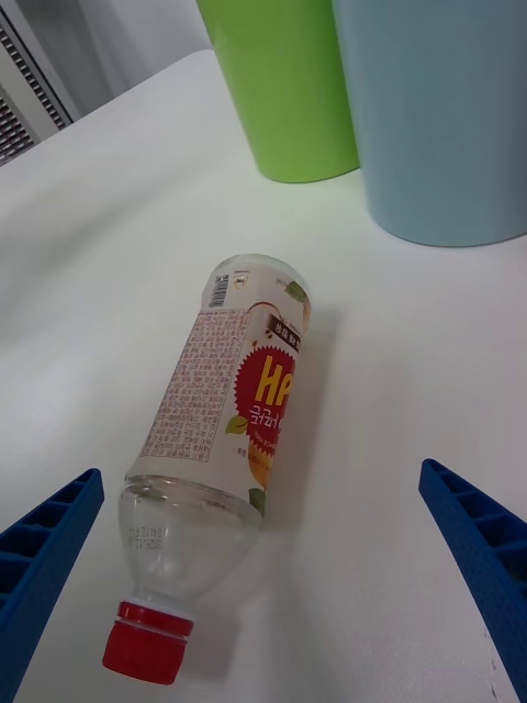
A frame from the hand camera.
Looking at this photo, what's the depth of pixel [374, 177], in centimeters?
around 30.4 centimeters
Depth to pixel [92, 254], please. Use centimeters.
around 45.8 centimeters
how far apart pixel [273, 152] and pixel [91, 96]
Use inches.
around 79.4 inches
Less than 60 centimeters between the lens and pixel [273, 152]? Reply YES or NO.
YES
